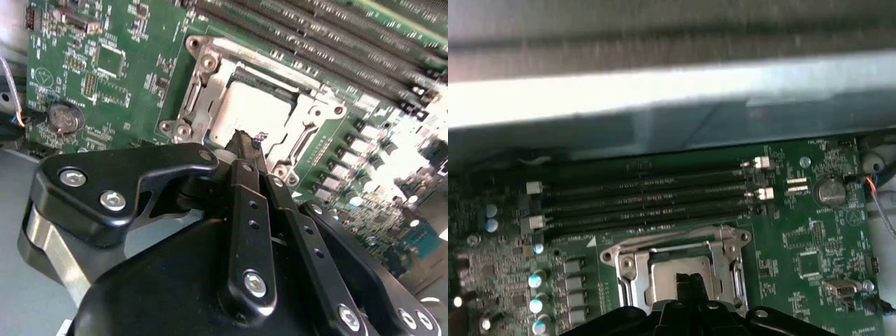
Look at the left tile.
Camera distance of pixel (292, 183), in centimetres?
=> 19.6cm
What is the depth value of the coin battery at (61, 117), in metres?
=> 0.184m
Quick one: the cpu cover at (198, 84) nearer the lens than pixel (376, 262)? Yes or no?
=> no
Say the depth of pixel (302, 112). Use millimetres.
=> 164mm
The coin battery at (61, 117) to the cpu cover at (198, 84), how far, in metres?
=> 0.097m
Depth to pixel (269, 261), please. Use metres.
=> 0.072m
